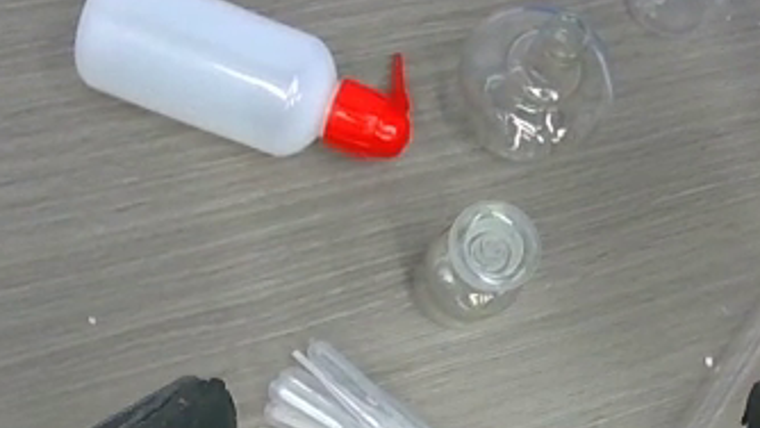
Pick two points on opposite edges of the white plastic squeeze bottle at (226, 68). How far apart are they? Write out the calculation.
Physical span ≈ 14.9 cm
Opposite edges: (79, 17), (408, 131)
Span in pixels = √((408 − 79)² + (131 − 17)²) = 348 px
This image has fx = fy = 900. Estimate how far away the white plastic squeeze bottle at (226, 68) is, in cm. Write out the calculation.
Depth = focal length × physical span / span in pixels = 900 × 14.9 / 348 = 38.5 cm
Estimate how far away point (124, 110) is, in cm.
43.1
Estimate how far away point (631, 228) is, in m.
0.479
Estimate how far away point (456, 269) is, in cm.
36.4
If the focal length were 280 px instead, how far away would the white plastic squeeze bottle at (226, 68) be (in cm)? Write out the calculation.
Depth = focal length × physical span / span in pixels = 280 × 14.9 / 348 = 12.0 cm
